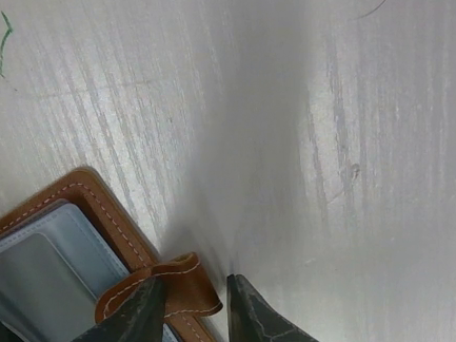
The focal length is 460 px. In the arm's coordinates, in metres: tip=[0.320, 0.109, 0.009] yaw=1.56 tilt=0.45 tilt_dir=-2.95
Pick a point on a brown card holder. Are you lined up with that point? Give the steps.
Brown card holder: pixel (192, 299)
Where the gripper would land: (192, 283)
Error right in the picture ≈ -0.001 m
Error up in the picture ≈ -0.006 m
Picture right, in the arm's axes = (cos(yaw), sin(yaw)) = (cos(1.56), sin(1.56)) = (0.011, 1.000)
Picture up, in the arm's axes = (-sin(yaw), cos(yaw)) = (-1.000, 0.011)
Move = error right × picture right + error up × picture up = -0.001 × (0.011, 1.000) + (-0.006) × (-1.000, 0.011) = (0.006, -0.001) m
Goal = tip + move = (0.320, 0.109) + (0.006, -0.001) = (0.326, 0.108) m
Length of the move = √(0.006² + (-0.001)²) = 0.006 m
Lined up (within 0.02 m)? 0.006 < 0.02, so yes
